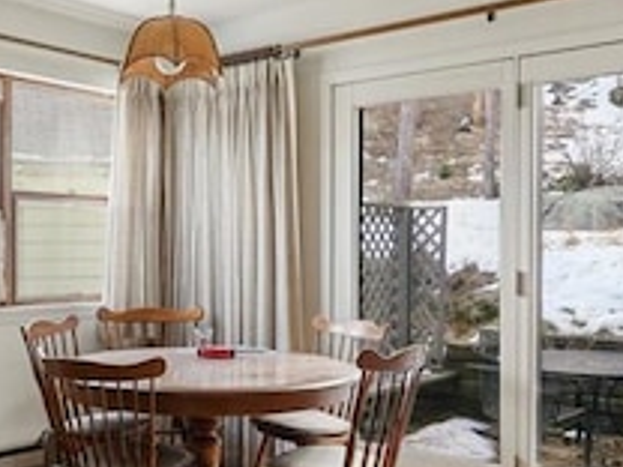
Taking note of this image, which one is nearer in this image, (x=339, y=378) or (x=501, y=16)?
(x=339, y=378)

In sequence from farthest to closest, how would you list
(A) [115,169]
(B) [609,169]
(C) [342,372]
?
(A) [115,169] > (B) [609,169] > (C) [342,372]

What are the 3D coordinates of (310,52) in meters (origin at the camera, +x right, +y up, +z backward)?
(-0.04, 0.91, -4.25)

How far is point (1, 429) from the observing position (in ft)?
12.4

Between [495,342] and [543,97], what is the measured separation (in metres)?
1.06

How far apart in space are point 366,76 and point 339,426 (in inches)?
67.4

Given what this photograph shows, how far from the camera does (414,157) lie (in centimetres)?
401

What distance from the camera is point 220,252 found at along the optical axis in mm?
4356

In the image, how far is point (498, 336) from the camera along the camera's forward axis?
376cm

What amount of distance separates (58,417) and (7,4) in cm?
220

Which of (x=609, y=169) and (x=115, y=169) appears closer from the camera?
(x=609, y=169)

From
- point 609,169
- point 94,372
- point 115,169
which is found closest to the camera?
point 94,372

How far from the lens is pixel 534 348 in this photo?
12.0 ft

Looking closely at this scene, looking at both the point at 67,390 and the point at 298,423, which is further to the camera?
the point at 298,423

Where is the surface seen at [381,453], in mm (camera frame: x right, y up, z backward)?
(213, -730, -2763)

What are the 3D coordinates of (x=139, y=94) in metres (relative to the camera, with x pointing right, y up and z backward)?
(-0.96, 0.76, -4.41)

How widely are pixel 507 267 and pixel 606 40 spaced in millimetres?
979

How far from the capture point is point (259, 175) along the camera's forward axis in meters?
4.24

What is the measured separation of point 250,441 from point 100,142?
181 cm

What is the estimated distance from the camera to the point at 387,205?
410 centimetres

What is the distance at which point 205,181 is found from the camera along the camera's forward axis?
14.5 feet

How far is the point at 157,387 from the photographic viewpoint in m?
2.60

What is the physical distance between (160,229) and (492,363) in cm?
189
